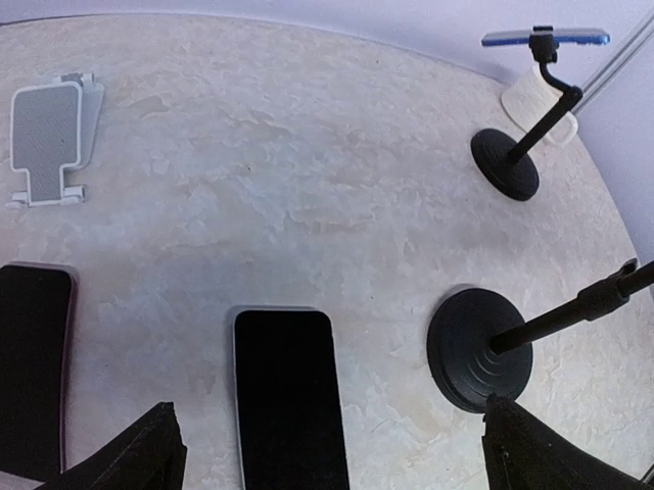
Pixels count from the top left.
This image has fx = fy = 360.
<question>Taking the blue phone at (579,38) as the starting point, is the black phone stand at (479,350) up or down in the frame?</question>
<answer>Down.</answer>
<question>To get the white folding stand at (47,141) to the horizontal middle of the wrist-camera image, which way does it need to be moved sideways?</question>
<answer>Right.</answer>
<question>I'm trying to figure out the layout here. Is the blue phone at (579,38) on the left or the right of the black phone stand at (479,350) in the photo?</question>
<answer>Right.</answer>
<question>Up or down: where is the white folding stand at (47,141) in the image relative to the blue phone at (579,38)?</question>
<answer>Down.</answer>
